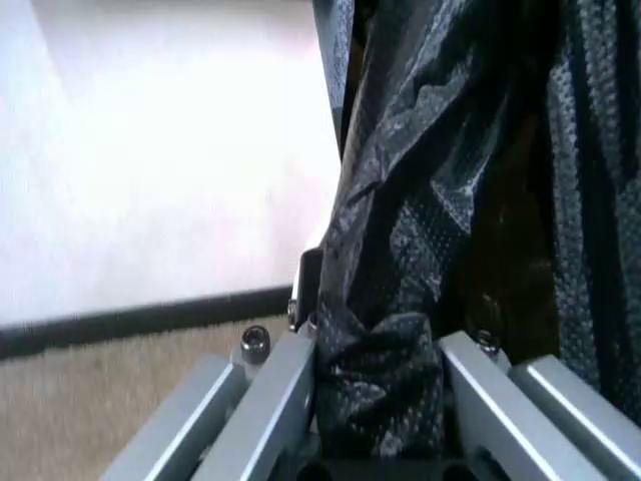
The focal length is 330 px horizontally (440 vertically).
[request] Estimate the distance between the camera and pixel (89, 336). In millimetres, please.
[reply] 519 millimeters
[request] What's the camera depth reading for pixel (281, 312), in millimetres?
[reply] 610 millimeters
[request] Estimate the camera's range to pixel (16, 314). In millimetres, please.
[reply] 467 millimeters
[request] What is the true 3D distance from pixel (69, 34) to pixel (281, 312), in millimetres?
[reply] 425 millimeters
[request] Pick the nearer of pixel (69, 34) and pixel (206, 139).
[reply] Pixel (69, 34)
[request] Which has the larger distance to the camera, pixel (301, 97) or pixel (317, 204)?
[reply] Pixel (317, 204)
[request] Estimate the true distance between pixel (206, 139) and pixel (317, 204). In millimetres, please.
[reply] 182 millimeters
